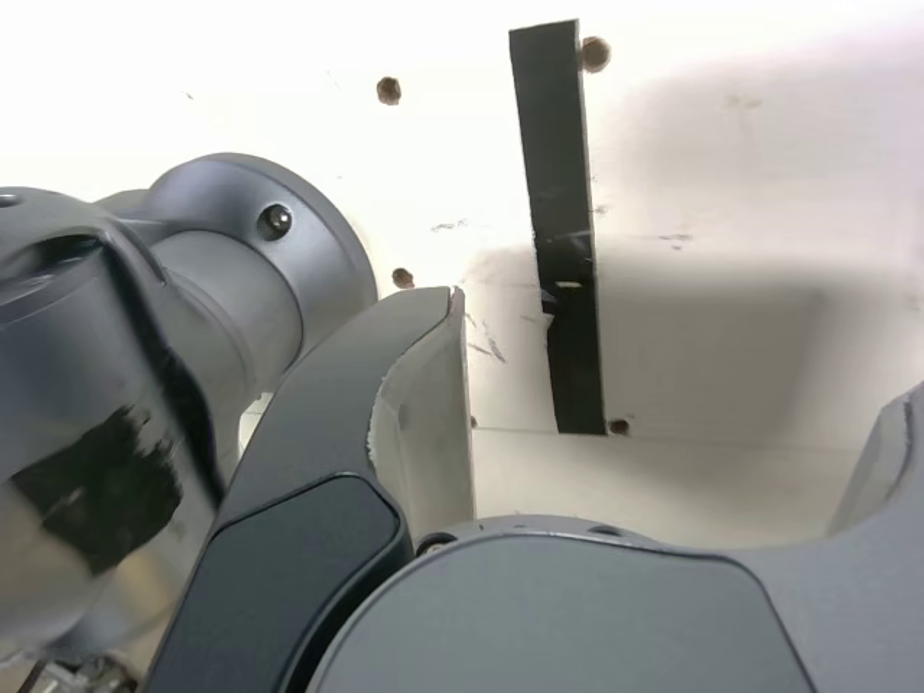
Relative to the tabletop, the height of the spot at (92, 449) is 11 centimetres.
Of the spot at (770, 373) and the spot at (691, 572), the spot at (691, 572) is higher.
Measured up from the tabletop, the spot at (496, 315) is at 0 centimetres.
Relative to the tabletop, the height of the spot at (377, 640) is 16 centimetres.
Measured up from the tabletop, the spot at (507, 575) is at 15 centimetres.
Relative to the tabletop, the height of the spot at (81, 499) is 12 centimetres.
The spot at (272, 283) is 3 centimetres above the tabletop.
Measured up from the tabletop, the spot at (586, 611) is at 15 centimetres.
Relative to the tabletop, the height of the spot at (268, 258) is 2 centimetres.
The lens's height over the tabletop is 18 centimetres.
